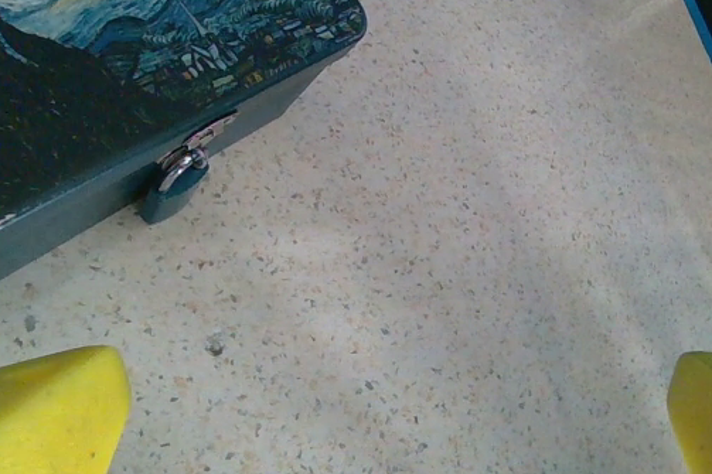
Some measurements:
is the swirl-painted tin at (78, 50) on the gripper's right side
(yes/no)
No.
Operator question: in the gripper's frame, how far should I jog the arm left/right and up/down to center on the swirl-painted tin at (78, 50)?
Left: 0.090 meters, up: 0.035 meters.
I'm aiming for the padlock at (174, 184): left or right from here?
Left.
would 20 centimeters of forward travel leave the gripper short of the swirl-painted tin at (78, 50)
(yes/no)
No.
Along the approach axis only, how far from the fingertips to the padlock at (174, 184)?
0.110 meters.
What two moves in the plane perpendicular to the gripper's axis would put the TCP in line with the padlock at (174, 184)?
Left: 0.082 meters, down: 0.022 meters.
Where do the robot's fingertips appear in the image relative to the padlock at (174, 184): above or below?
Below.
